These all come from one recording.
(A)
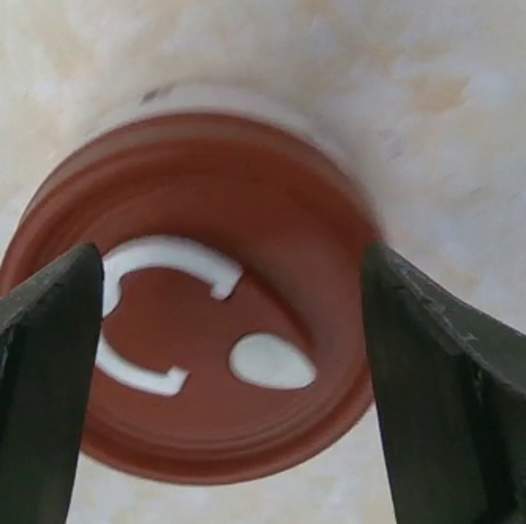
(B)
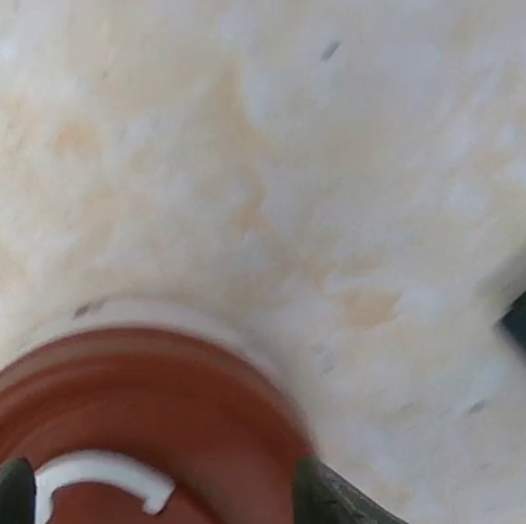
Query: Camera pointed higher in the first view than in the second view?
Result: No.
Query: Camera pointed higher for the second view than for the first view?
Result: Yes.
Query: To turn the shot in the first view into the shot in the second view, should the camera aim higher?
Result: Yes.
